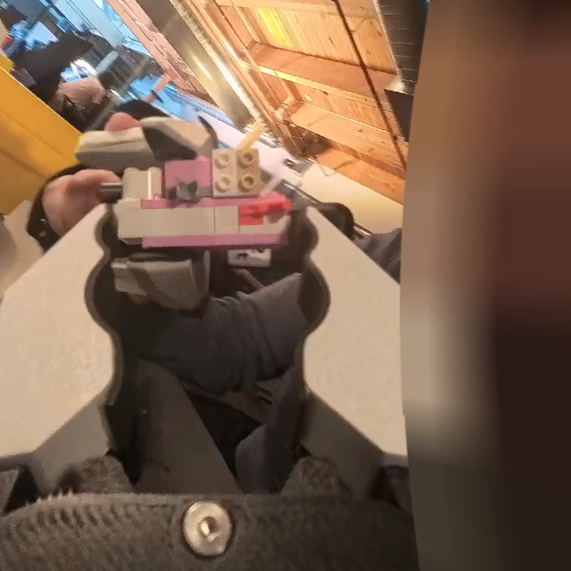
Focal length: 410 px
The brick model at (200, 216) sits 5.1 in from the camera.
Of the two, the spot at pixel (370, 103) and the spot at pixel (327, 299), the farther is the spot at pixel (370, 103).
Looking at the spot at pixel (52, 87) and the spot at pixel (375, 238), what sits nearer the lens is the spot at pixel (375, 238).
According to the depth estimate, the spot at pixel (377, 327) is 3.6 in from the camera.
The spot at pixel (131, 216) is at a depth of 4.9 in.
